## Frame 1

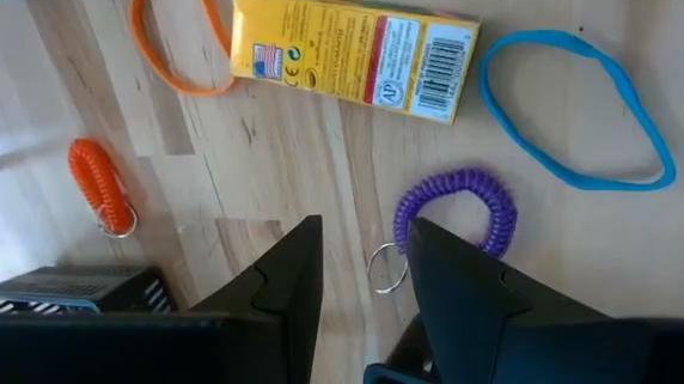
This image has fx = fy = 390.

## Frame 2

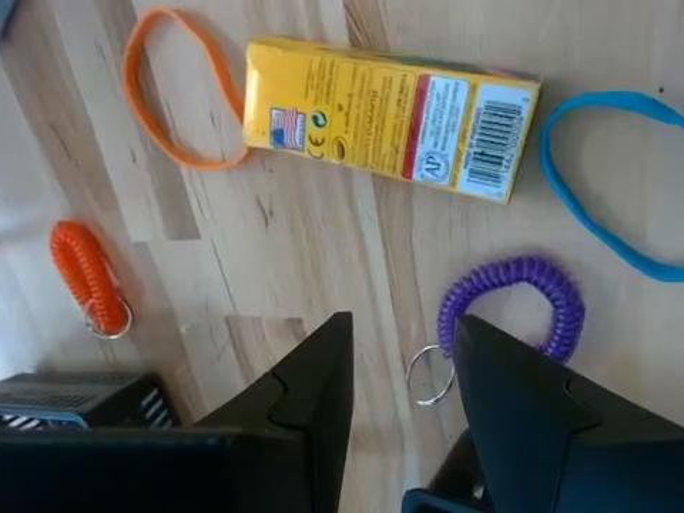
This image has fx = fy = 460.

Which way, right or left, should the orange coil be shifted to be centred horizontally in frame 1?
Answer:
right
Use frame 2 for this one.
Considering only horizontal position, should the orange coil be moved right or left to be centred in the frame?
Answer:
right
